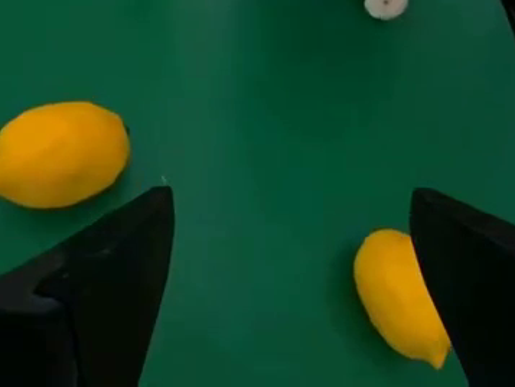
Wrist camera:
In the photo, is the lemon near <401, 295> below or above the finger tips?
below

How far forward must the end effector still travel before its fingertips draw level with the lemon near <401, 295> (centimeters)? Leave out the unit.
9.2

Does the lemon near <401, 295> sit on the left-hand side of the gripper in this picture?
no

